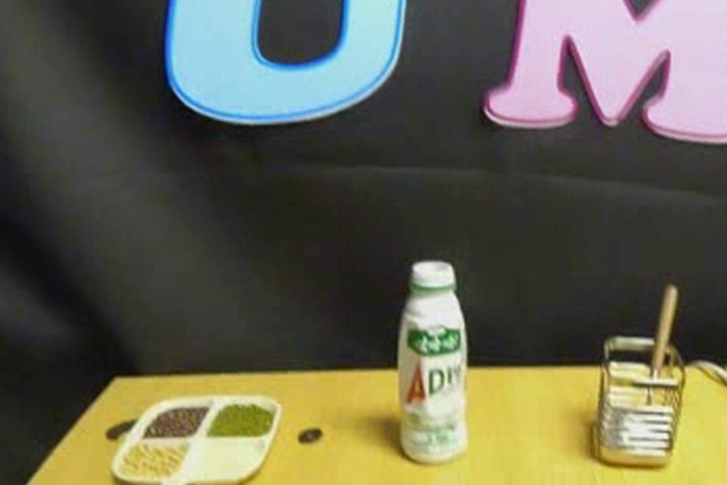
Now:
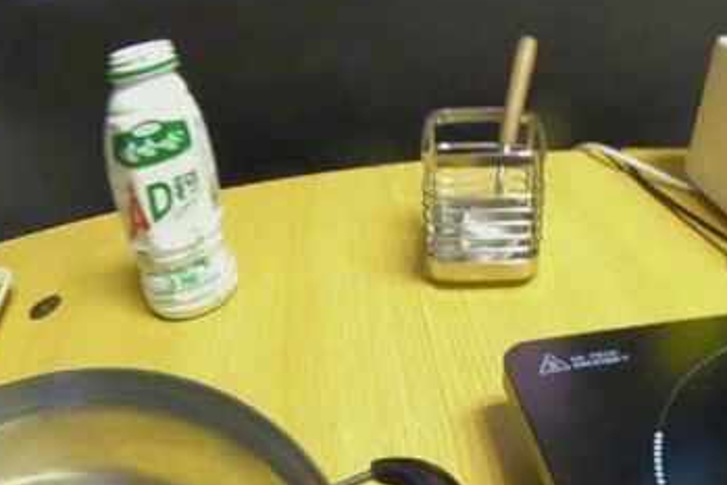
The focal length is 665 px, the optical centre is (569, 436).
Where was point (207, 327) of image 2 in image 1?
[448, 472]
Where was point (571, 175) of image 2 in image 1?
[692, 389]
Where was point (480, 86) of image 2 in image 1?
[627, 297]
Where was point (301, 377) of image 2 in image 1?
out of view
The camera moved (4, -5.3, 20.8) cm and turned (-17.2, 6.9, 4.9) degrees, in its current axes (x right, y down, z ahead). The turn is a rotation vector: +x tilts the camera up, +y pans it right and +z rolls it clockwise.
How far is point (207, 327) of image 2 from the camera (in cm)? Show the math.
Match in image 1: (448, 472)
Lens distortion: too large to triangulate
Depth by eye ~ 37.6 cm
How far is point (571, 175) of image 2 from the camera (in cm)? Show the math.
Match in image 1: (692, 389)
Lens distortion: too large to triangulate
Depth by eye ~ 55.4 cm
